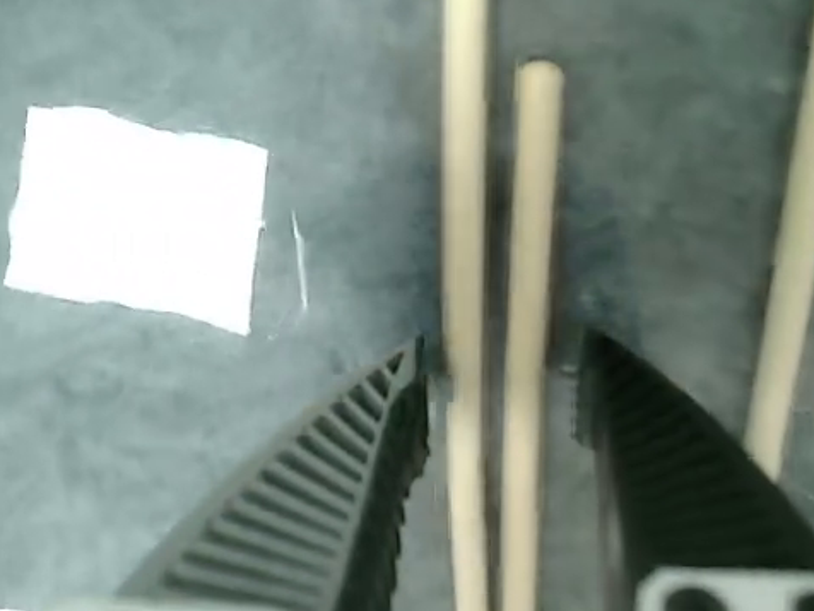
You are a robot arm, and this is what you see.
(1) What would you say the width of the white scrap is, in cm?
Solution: 3.3
